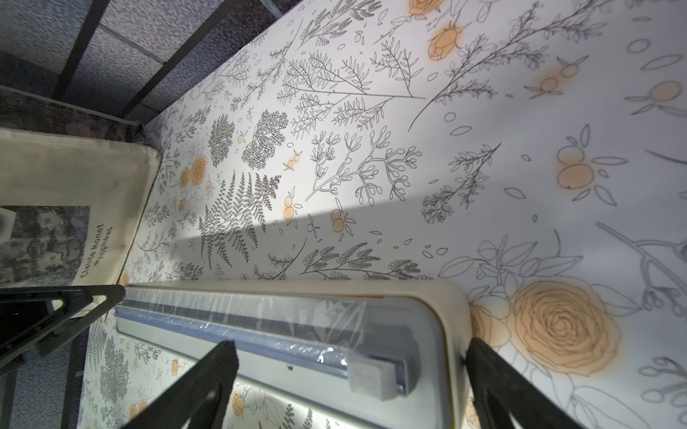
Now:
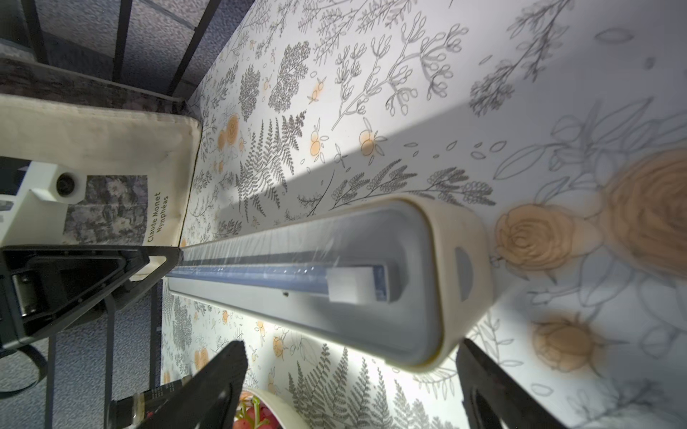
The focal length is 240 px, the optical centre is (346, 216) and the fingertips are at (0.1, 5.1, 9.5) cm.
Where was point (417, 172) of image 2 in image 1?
[380, 257]
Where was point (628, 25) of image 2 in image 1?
[524, 189]
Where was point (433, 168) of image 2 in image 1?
[393, 257]
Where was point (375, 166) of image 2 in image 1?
[344, 243]
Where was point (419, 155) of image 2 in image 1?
[382, 243]
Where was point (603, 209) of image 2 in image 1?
[510, 314]
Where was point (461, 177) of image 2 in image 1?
[415, 269]
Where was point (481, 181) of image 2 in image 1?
[429, 276]
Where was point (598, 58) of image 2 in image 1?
[506, 206]
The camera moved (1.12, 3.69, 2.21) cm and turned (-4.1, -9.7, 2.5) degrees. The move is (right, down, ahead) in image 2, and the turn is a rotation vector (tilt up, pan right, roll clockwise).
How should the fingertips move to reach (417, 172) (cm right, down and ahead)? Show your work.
In image 1: (380, 257)
Lens distortion: small, but non-square pixels can throw off triangulation
Estimated depth ≈ 13.8 cm
Right of the camera ≈ 4.1 cm
Down from the camera ≈ -2.3 cm
Offset = (right, down, depth) − fingertips = (4.1, -2.3, 13.8) − (0.1, 5.1, 9.5) = (4.0, -7.4, 4.3) cm
Would closing now pinch that exact spot? no
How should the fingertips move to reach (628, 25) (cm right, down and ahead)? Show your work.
In image 1: (524, 189)
Lens distortion: small
Without the rotation = (524, 189) rotated by (4.1, 9.7, -2.5) degrees = (598, 155)
Parallax in y = 155 − 25 = 130 px
Pixels from centre = 155 − 216 = -61 px
Depth = (focal length × move down − pixels from centre × move ahead) / parallax = (240 × 3.69 − (-61) × 2.21) / 130 = (885.6 − (-134.81)) / 130 = 1020.41 / 130 = 7.8 cm
Right of the camera ≈ 9.1 cm
Down from the camera ≈ -5.9 cm
Offset = (right, down, depth) − fingertips = (9.1, -5.9, 7.8) − (0.1, 5.1, 9.5) = (9.0, -11.0, -1.7) cm
Would closing now pinch that exact spot? no
